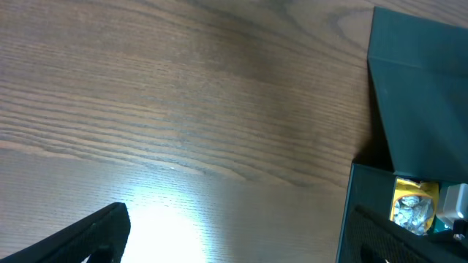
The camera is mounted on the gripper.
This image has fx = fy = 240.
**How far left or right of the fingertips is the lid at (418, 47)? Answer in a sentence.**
With respect to the gripper tips, the lateral displacement of the lid at (418, 47) is 29.2 centimeters to the right.

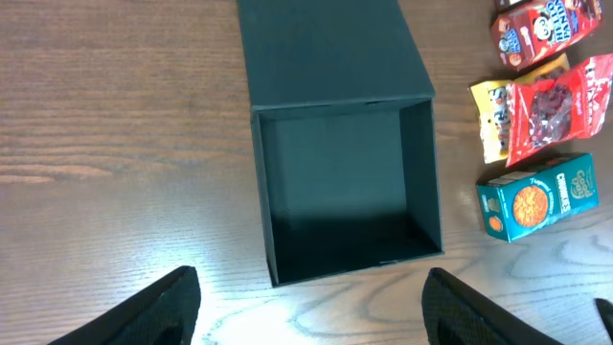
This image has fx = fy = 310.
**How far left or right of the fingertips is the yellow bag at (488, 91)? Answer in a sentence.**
With respect to the gripper tips, the lateral displacement of the yellow bag at (488, 91) is 24.8 centimeters to the right.

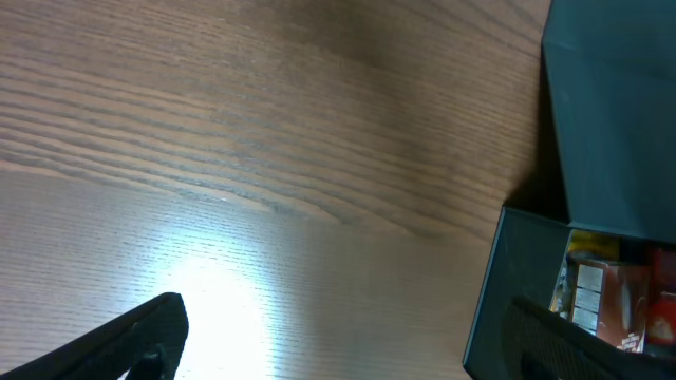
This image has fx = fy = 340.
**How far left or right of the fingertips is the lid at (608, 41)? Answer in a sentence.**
With respect to the gripper tips, the lateral displacement of the lid at (608, 41) is 27.1 centimeters to the right.

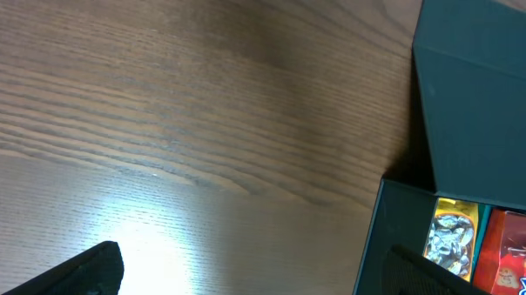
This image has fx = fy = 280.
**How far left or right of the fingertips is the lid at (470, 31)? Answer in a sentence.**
With respect to the gripper tips, the lateral displacement of the lid at (470, 31) is 27.6 centimeters to the right.

